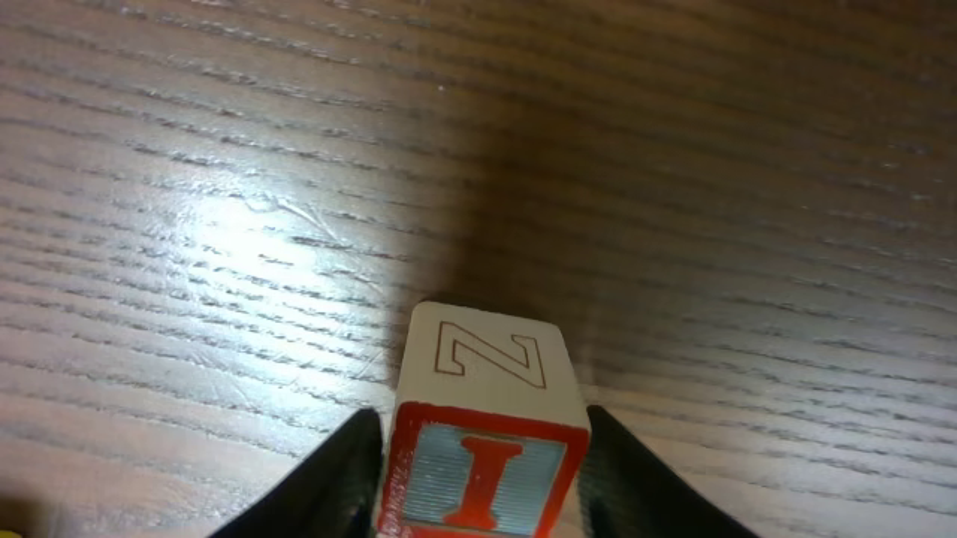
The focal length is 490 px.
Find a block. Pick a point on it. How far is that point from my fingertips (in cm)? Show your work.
Where the fingertips would meet: at (473, 445), depth: about 9.5 cm
Block: at (486, 449), depth: about 7.4 cm
Ahead = object depth - fingertip depth = 7.4 - 9.5 = -2.1 cm
Right of the fingertips: about 0.2 cm
Down from the fingertips: about -0.7 cm
Straight-line distance = sqrt(ahead^2 + right^2 + down^2) = sqrt((-2.1)^2 + 0.2^2 + (-0.7)^2) = 2.2 cm
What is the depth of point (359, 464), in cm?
7.6
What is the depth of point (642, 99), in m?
0.08
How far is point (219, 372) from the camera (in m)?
0.10
